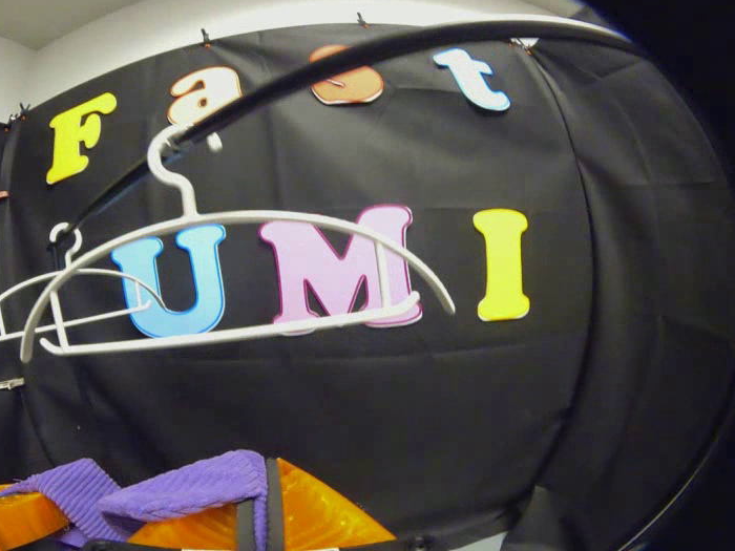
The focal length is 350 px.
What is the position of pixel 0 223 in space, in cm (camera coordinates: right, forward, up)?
(-104.4, 53.4, 23.3)

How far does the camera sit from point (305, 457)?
80.1 cm

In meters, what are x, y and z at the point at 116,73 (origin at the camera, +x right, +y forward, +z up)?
(-0.706, 0.674, 0.795)

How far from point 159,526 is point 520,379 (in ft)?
3.30

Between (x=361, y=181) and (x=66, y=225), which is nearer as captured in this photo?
(x=66, y=225)

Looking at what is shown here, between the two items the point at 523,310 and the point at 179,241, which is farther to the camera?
the point at 523,310

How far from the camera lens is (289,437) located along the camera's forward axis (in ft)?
2.59

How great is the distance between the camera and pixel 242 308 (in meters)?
0.76

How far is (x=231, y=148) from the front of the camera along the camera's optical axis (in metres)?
0.73

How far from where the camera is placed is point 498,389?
0.87 meters

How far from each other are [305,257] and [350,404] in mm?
436

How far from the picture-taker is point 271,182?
0.75m

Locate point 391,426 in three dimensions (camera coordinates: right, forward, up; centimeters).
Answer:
(8.9, 83.1, -45.2)

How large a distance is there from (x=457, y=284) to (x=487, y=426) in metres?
0.49

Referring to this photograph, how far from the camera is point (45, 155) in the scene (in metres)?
0.60

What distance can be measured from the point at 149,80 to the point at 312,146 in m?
0.58

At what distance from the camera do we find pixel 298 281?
0.77 m

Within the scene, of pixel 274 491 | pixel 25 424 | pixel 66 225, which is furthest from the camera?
pixel 25 424

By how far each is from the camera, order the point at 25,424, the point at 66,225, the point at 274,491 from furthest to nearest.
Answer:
the point at 25,424
the point at 66,225
the point at 274,491

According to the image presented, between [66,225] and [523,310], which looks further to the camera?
[523,310]

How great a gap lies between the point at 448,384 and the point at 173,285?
0.78 meters

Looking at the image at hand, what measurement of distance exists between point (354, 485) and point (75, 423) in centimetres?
89.9

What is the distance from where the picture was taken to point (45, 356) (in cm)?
60.4
